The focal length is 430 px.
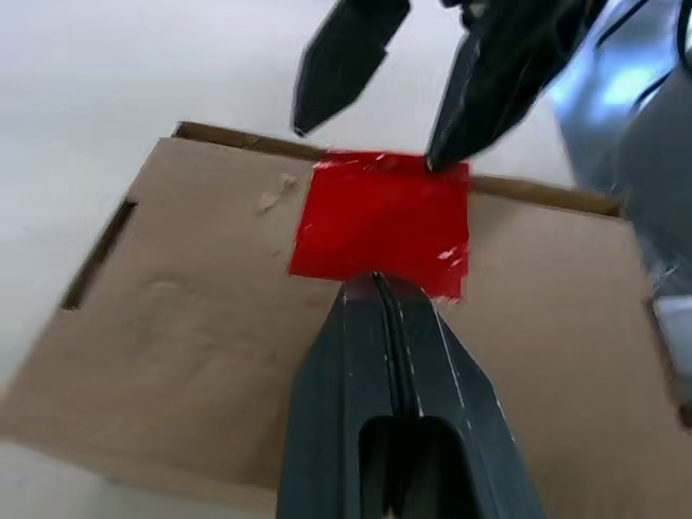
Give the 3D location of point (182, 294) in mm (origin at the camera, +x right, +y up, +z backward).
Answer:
(-38, -8, -102)

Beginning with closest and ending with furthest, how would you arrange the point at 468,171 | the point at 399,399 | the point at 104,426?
the point at 399,399
the point at 104,426
the point at 468,171

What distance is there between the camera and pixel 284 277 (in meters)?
0.106

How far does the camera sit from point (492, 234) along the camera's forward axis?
0.116m

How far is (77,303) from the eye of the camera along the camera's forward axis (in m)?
0.101

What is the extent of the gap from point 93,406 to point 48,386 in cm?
1.1

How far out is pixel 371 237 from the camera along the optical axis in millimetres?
115

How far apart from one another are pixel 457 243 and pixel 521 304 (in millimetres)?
22

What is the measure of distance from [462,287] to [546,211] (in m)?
0.037

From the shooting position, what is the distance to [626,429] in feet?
0.290

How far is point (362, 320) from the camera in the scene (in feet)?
0.229

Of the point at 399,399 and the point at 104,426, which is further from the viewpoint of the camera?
the point at 104,426

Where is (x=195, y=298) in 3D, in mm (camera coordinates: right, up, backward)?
(-35, -9, -101)

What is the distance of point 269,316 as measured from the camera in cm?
10.0

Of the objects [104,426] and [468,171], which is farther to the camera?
[468,171]

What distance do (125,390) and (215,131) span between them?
0.082m

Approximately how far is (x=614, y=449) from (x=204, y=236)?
10.5 cm

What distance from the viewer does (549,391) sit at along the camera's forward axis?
92 mm

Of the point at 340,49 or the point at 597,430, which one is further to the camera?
the point at 340,49

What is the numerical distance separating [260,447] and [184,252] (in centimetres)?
5.2

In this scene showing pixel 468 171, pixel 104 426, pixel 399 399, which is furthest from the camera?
pixel 468 171

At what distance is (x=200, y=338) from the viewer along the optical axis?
0.313 feet

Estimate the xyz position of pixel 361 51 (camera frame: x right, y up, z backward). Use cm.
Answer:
(0.6, 7.2, -14.7)
